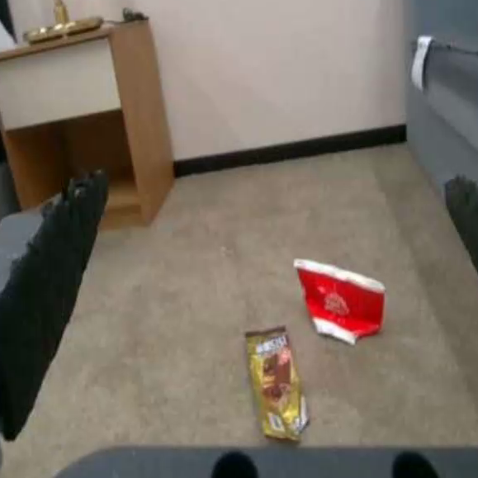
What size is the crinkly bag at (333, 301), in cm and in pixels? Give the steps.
Physical size ~ 14.4 cm
Edge pixels: (303, 292), (382, 317)
Size in the image = sqrt((382 - 303)**2 + (317 - 292)**2) = 83 px
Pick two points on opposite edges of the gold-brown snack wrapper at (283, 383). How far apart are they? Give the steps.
Physical size ~ 7.5 cm
Edge pixels: (254, 390), (300, 380)
Size in the image = sqrt((300 - 254)**2 + (390 - 380)**2) = 47 px
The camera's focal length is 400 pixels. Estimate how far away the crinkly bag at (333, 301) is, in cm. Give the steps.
Depth = focal length * physical size / size in the image = 400 * 14.4 / 83 = 69.4 cm
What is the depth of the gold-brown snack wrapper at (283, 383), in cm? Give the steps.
Depth = focal length * physical size / size in the image = 400 * 7.5 / 47 = 63.8 cm
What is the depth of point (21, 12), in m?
1.431
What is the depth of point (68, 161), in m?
1.467
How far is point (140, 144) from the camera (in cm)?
121.4
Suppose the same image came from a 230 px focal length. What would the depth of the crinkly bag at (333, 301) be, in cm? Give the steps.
Depth = focal length * physical size / size in the image = 230 * 14.4 / 83 = 39.9 cm
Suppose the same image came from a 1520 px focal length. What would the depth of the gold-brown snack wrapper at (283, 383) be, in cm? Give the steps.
Depth = focal length * physical size / size in the image = 1520 * 7.5 / 47 = 242.6 cm
